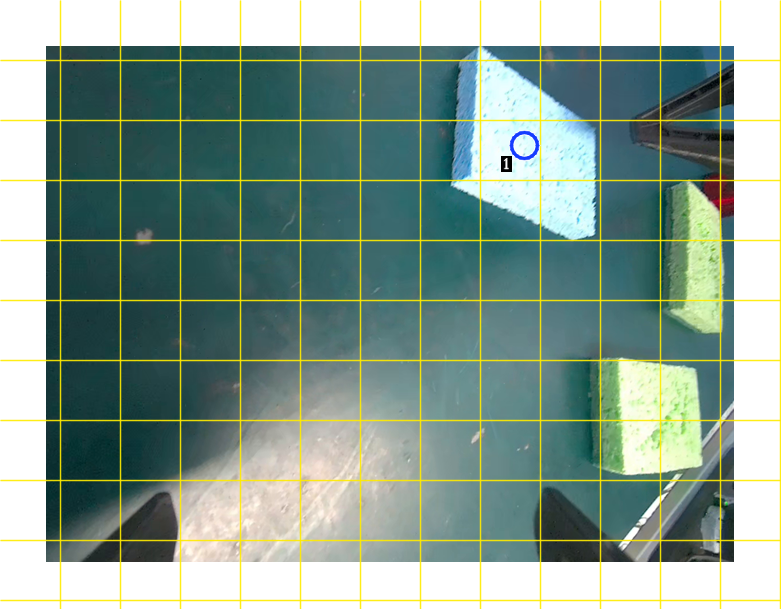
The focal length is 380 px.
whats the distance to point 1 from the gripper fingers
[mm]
approx. 218 mm
